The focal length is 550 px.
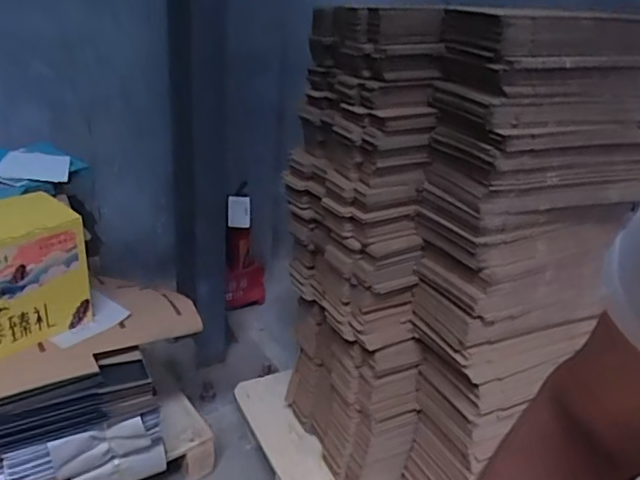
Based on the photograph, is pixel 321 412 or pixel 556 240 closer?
pixel 556 240

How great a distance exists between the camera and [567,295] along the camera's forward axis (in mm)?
1250

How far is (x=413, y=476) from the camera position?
4.630 feet

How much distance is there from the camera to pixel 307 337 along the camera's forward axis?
1.643 meters

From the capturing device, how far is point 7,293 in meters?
1.103

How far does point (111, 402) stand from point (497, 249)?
871 mm

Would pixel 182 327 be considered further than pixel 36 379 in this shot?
Yes

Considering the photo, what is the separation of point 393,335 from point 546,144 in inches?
20.55

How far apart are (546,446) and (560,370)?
0.196 feet

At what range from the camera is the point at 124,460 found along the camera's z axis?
4.230 ft

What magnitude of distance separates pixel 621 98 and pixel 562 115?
0.147m

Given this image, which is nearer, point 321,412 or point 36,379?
point 36,379

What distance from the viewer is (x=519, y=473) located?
1.257ft

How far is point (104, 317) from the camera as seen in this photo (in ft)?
4.331

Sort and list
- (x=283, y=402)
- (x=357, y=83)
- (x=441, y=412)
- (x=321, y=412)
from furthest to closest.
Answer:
1. (x=283, y=402)
2. (x=321, y=412)
3. (x=441, y=412)
4. (x=357, y=83)

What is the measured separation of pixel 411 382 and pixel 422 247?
333mm

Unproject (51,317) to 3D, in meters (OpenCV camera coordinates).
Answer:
(-0.598, 0.173, 1.208)

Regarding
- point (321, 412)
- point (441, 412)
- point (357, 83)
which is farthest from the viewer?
point (321, 412)

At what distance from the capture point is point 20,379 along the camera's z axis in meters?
1.146

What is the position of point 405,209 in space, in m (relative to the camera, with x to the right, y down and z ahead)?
(0.185, -0.066, 1.214)

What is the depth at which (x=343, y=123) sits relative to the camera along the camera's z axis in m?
1.210

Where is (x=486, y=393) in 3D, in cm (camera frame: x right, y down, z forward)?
(34.5, 32.1, 118.0)

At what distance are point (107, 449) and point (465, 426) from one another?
31.87 inches
